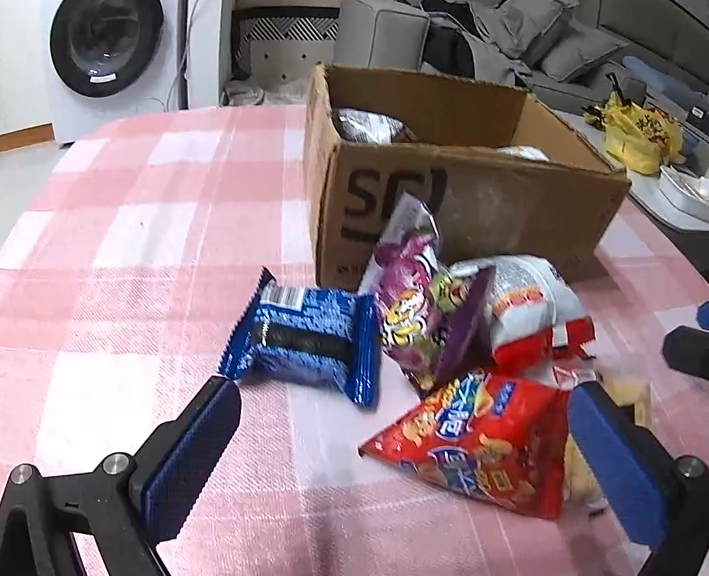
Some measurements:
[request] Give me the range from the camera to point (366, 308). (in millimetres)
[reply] 224 mm
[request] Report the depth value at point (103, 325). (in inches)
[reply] 8.3 in
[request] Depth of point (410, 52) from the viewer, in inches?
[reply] 45.7 in
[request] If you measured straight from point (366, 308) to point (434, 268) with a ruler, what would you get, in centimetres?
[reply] 6.1 cm
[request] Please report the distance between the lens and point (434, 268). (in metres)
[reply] 0.174 m
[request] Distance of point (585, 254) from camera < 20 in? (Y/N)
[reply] Y
